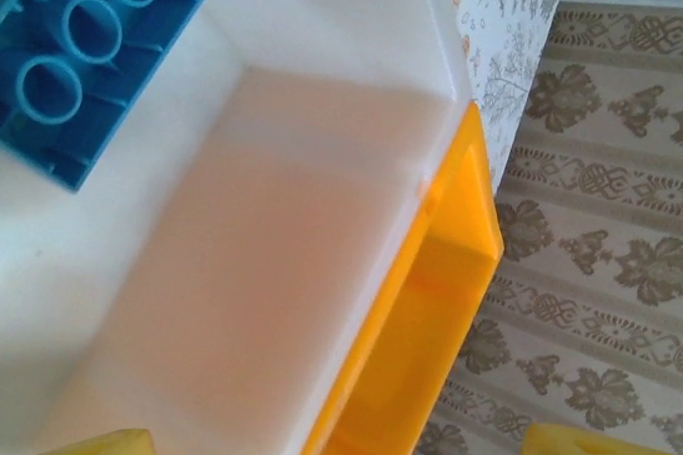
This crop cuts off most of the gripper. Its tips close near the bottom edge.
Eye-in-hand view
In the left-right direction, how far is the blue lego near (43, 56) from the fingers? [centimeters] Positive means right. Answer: -5.8
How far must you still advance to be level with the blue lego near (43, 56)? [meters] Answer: 0.033
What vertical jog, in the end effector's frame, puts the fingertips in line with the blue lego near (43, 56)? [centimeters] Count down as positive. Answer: -6.8
